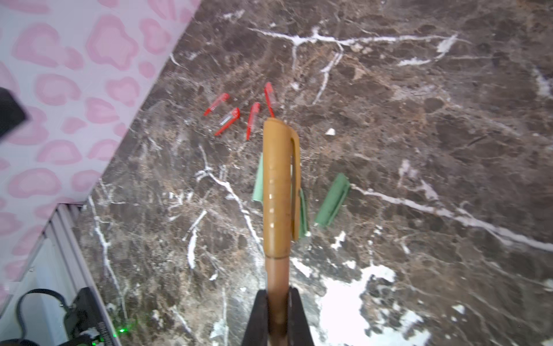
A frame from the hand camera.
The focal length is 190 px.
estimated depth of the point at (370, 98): 22 cm
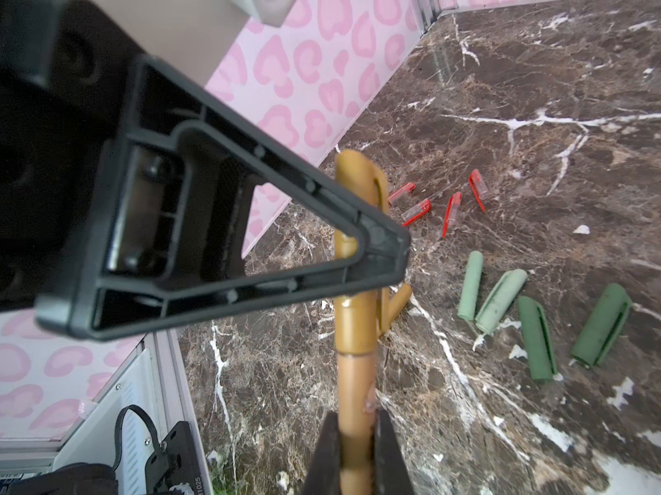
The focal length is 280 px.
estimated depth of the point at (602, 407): 17 cm
